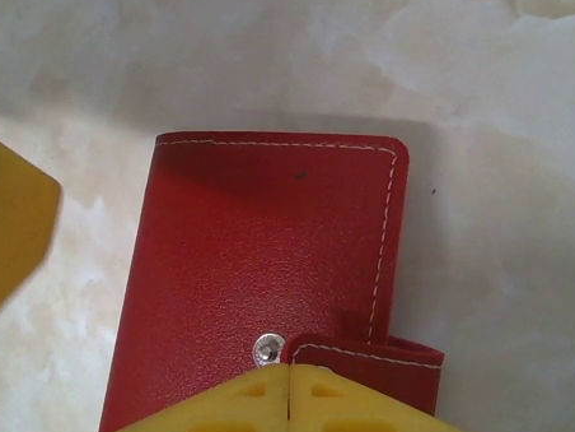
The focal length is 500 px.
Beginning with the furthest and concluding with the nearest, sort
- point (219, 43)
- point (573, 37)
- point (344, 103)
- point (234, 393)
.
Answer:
point (219, 43)
point (344, 103)
point (573, 37)
point (234, 393)

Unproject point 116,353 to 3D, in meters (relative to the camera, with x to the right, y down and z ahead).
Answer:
(-0.048, 0.038, 0.140)

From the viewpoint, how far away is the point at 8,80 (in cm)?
20.1

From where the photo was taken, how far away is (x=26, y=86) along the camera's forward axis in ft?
0.642

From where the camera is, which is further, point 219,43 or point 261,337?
point 219,43

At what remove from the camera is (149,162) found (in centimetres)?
16.3

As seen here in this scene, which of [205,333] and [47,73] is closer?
[205,333]

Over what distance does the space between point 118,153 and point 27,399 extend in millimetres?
90

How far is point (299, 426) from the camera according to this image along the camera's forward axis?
0.226 feet

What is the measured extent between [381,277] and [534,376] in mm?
40

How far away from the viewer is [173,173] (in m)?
0.136

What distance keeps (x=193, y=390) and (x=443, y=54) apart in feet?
0.342

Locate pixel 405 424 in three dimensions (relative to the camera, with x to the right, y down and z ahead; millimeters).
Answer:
(16, 29, 69)

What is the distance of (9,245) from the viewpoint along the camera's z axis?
72mm

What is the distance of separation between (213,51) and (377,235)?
8.6cm

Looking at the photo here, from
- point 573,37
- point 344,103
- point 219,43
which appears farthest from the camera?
point 219,43

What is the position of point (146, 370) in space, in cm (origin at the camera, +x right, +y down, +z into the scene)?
(-3.6, 4.0, 13.0)

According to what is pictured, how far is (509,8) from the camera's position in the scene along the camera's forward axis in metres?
0.121

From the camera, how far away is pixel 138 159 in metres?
0.165

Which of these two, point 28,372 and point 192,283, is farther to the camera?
point 28,372

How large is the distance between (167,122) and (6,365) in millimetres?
104

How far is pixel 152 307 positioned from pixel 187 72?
0.077m

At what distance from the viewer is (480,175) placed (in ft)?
0.390
